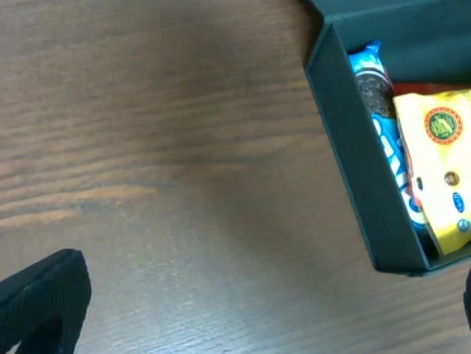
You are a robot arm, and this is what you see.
Which lateral side of the fingertips, as seen in the photo, is the Oreo packet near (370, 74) on?
1. left 2. right
2

Does forward motion of 100 mm put the gripper's fingertips on the far side of the point level with the Oreo packet?
1. Yes 2. No
2

